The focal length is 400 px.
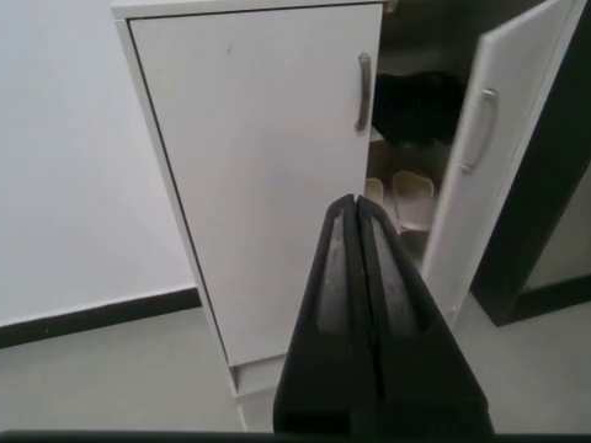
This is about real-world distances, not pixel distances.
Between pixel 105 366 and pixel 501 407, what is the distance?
798 mm

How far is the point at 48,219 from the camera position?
71.2cm

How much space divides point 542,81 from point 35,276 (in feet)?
2.910

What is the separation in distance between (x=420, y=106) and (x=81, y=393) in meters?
0.811

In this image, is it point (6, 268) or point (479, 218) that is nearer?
point (479, 218)

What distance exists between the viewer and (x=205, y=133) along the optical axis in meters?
0.397

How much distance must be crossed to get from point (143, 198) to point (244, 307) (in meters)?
0.289

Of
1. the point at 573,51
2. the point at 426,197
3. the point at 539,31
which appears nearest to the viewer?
the point at 539,31

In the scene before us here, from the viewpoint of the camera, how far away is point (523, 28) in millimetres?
391

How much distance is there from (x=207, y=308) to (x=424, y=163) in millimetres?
476

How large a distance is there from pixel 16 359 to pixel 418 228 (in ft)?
2.763

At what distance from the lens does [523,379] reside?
2.606 ft

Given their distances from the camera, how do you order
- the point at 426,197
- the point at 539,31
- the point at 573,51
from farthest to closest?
the point at 426,197 → the point at 573,51 → the point at 539,31

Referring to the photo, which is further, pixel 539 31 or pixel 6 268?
pixel 6 268

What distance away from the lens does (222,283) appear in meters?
0.541

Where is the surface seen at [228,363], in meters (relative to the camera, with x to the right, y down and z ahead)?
(-0.112, 0.238, 0.679)

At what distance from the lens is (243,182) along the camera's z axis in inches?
17.56

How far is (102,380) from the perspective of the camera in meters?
0.818

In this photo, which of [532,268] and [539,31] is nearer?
[539,31]

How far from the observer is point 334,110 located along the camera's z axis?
0.418m

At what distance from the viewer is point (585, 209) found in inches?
25.68

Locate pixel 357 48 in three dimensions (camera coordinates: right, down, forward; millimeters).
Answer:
(60, -166, 382)

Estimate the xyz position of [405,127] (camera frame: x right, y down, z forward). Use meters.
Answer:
(0.144, -0.124, 0.519)
